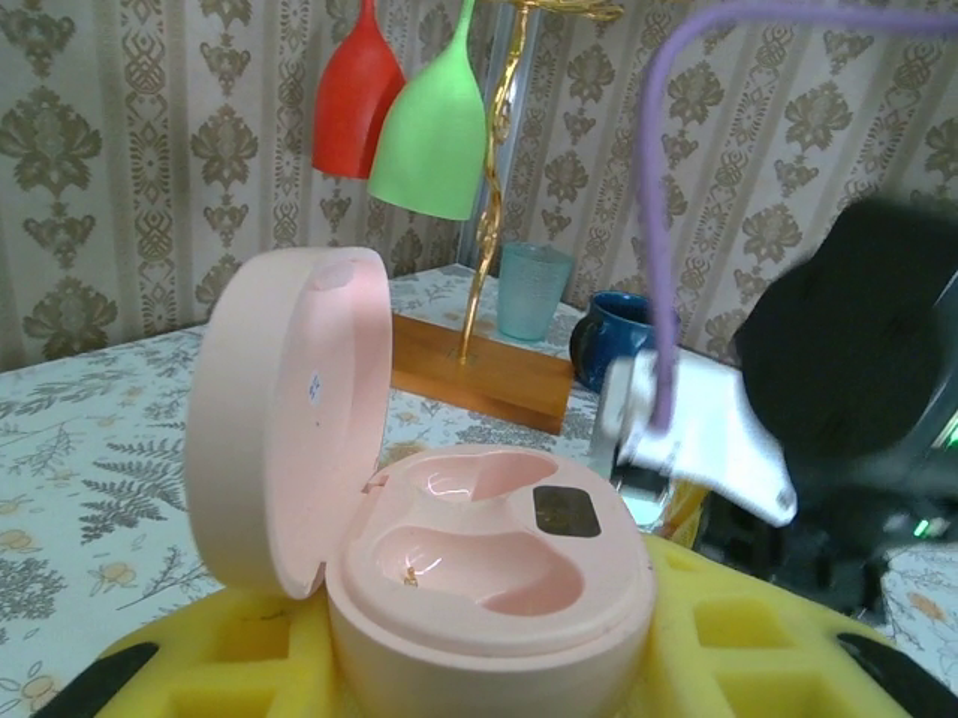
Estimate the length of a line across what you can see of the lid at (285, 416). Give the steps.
Real size: about 3.6 cm
Edge pixels: (256, 589), (315, 249)
Size in pixels = sqrt((315 - 256)^2 + (589 - 249)^2) = 345 px
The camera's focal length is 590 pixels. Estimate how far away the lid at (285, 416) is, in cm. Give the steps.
Depth = focal length * real size / size in pixels = 590 * 3.6 / 345 = 6.2 cm
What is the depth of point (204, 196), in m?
0.524
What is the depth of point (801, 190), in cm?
67.4
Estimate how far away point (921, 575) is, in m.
0.413
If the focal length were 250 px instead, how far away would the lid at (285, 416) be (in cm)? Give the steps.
Depth = focal length * real size / size in pixels = 250 * 3.6 / 345 = 2.6 cm
